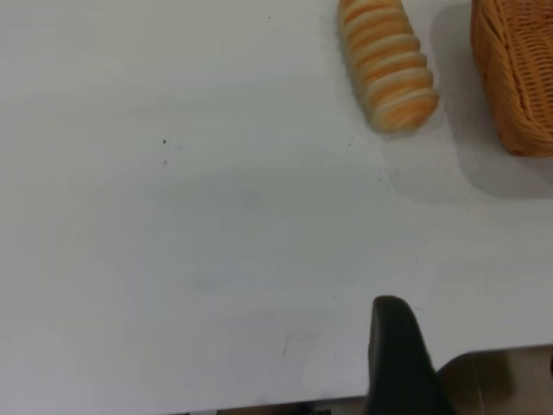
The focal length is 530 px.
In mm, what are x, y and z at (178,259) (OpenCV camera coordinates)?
(-87, 38, 443)

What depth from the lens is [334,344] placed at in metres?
0.42

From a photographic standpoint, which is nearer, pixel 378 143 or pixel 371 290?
pixel 371 290

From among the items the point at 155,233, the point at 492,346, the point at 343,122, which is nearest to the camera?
the point at 492,346

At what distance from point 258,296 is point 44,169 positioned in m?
0.22

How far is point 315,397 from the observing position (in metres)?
0.41

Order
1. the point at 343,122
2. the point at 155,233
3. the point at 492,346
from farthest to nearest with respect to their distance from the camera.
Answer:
the point at 343,122 → the point at 155,233 → the point at 492,346

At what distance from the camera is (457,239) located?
445mm

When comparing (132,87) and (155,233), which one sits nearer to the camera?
(155,233)

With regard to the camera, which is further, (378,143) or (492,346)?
(378,143)

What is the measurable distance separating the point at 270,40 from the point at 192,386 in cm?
32.3

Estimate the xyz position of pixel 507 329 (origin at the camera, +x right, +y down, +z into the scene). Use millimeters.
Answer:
(177, 91, 420)

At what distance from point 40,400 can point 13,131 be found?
0.24 m

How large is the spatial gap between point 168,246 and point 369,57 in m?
0.24

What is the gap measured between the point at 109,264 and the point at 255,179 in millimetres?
143

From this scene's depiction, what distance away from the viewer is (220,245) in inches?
17.57

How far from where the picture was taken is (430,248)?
44.3 cm

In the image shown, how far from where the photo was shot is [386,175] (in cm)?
46.5

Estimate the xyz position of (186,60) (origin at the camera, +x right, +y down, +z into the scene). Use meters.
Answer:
(-0.092, -0.146, 0.508)

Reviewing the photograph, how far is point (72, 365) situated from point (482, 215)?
1.166 feet

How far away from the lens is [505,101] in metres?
0.40

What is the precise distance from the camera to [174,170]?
47.0 cm

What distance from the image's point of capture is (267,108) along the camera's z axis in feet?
1.60
